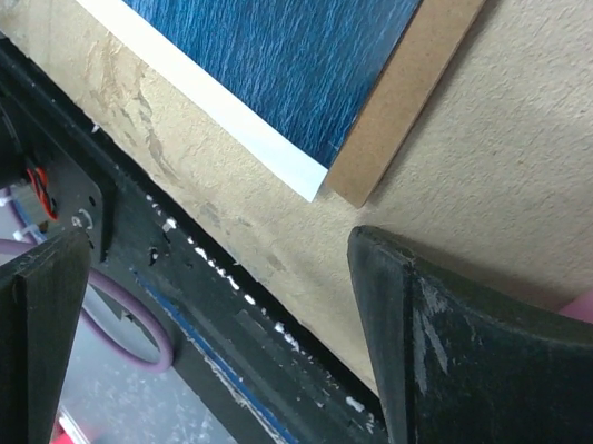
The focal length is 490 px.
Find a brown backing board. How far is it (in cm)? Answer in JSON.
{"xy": [417, 66], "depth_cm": 11.3}
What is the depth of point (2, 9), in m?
0.267
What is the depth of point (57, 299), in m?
0.121
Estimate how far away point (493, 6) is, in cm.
9.8
